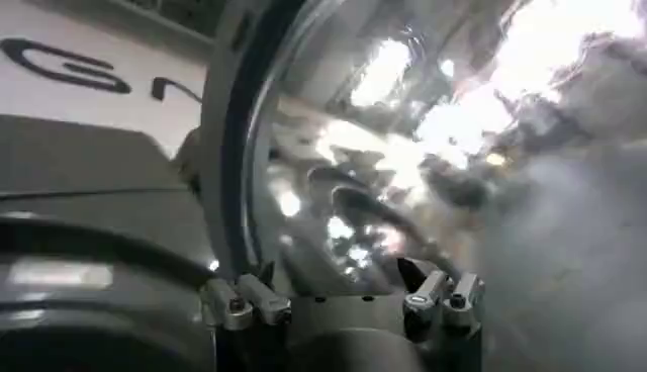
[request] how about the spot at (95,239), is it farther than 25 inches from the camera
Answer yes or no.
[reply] no
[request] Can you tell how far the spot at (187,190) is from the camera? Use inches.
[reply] 20.0
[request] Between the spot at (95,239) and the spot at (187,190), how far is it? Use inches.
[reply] 7.1
